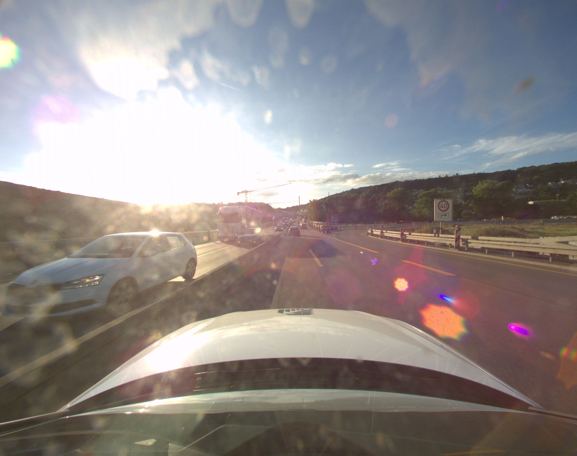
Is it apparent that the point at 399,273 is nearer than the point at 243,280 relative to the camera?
No

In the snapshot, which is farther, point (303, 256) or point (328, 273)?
point (303, 256)

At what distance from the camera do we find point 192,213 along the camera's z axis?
47.1 m

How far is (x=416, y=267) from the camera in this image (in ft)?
25.9

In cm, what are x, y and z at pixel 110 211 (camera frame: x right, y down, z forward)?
(-1957, -159, 2323)

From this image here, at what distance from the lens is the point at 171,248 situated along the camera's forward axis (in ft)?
18.1

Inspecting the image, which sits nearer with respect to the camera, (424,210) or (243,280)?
(243,280)

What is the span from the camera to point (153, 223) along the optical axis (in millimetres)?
27703

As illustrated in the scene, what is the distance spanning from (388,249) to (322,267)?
25.0 ft

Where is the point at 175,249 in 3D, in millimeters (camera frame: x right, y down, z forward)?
(-2992, 574, 5504)

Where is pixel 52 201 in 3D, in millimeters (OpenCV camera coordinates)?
(-19778, -2030, 17810)

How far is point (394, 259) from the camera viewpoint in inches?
385

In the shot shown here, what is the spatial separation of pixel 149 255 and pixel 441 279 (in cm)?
747

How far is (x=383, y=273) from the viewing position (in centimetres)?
698

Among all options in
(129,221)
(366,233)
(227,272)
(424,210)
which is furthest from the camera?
(366,233)

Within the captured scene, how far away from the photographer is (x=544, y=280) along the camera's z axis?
19.4 feet

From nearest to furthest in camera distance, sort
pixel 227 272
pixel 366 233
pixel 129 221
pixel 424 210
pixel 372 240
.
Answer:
pixel 227 272, pixel 424 210, pixel 372 240, pixel 129 221, pixel 366 233

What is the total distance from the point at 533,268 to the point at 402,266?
4.18m

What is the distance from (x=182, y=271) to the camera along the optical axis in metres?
6.08

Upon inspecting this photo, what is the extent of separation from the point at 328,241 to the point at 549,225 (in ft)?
223

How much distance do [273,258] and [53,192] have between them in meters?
23.4

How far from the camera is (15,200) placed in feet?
49.5

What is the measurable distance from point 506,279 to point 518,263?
3.85 m
